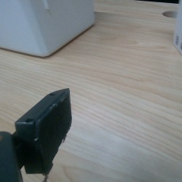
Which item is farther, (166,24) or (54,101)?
(166,24)

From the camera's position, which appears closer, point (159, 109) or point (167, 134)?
point (167, 134)

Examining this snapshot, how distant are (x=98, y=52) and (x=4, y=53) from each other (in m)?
0.163

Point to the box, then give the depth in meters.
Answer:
(26, 23), 0.235 meters

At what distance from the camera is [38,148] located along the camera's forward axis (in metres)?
0.068

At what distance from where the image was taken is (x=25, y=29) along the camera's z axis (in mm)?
245

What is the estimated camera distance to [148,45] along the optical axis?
0.265 metres

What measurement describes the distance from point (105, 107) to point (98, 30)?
20.9 cm

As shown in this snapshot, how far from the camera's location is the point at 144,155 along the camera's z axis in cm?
13.2

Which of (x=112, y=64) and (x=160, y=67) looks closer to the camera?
(x=160, y=67)

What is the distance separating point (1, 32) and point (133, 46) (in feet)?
0.678

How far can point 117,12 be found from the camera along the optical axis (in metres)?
0.404

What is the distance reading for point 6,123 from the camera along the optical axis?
0.186 m

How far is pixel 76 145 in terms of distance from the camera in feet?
0.496

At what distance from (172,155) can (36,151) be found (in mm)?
109

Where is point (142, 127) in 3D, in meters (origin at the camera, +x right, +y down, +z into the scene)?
(0.049, 0.035, 0.151)

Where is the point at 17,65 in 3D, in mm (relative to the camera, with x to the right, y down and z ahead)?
(-109, -39, 272)

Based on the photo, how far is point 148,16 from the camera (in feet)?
1.184
